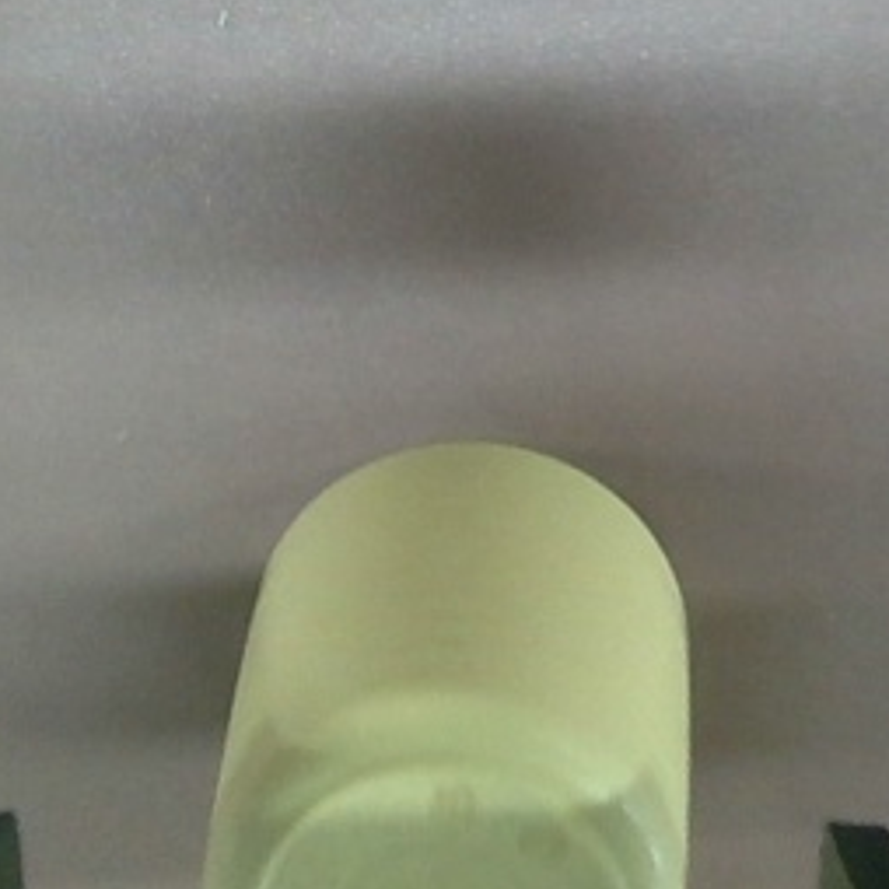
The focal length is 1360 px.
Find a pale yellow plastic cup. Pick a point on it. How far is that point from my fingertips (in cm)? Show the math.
Where the fingertips would meet: pixel (434, 855), depth ≈ 16.4 cm
Pale yellow plastic cup: pixel (449, 820), depth ≈ 14.8 cm
Ahead = object depth - fingertip depth = 14.8 - 16.4 = -1.6 cm
Right of the fingertips ≈ 0.3 cm
Down from the fingertips ≈ -1.0 cm
Total distance = sqrt(ahead^2 + right^2 + down^2) = sqrt((-1.6)^2 + 0.3^2 + (-1.0)^2) = 1.9 cm
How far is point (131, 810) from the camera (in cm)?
23.9
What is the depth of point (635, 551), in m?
0.213
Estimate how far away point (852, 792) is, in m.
0.239
